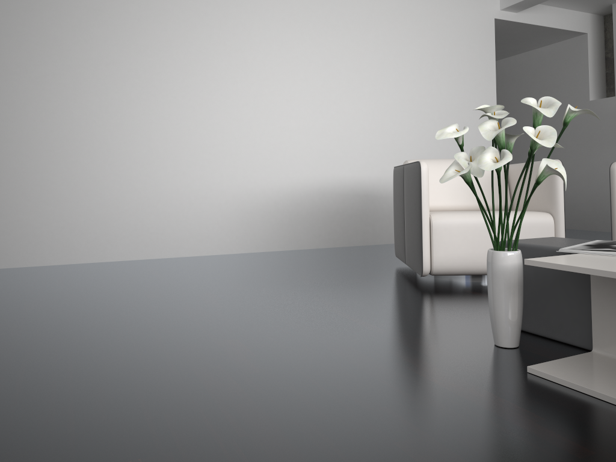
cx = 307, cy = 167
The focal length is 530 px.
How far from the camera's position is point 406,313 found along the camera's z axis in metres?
2.18

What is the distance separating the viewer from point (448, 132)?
169cm

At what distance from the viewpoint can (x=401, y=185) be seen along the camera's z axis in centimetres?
329

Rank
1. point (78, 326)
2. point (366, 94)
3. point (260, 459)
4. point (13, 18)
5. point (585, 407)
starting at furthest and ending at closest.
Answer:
point (366, 94) → point (13, 18) → point (78, 326) → point (585, 407) → point (260, 459)

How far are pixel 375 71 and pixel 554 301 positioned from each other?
11.1 feet

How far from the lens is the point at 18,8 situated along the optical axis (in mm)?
3687

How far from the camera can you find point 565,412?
122 cm

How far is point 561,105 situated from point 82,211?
17.9 ft

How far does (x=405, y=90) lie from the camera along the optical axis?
500 cm

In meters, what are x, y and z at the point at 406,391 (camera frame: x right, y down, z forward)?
(0.25, 0.57, 1.35)

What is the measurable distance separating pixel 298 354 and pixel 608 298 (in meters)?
0.95

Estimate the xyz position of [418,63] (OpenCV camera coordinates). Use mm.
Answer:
(1064, -997, 5080)

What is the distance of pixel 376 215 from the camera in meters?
4.82

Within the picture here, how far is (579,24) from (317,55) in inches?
133

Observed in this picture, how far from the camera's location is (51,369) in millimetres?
1547

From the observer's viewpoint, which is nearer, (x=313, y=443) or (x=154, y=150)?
(x=313, y=443)

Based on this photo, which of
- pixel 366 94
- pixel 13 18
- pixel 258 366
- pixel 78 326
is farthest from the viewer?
pixel 366 94

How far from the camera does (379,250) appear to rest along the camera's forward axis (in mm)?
4369

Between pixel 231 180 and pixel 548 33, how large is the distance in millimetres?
4163

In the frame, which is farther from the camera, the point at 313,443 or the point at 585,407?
the point at 585,407

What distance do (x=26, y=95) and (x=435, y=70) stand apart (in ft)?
11.7

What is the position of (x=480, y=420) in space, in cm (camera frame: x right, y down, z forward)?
(38, 56, 118)
